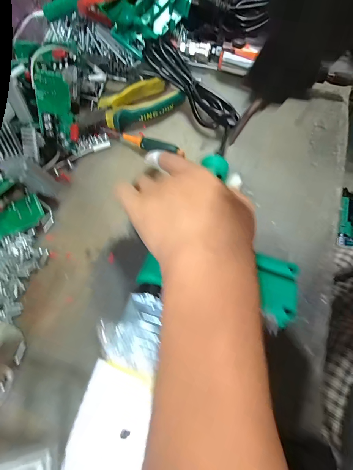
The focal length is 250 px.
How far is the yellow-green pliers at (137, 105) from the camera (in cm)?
31.3
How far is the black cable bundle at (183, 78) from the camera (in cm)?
31.7
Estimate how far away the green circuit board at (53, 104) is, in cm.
26.5
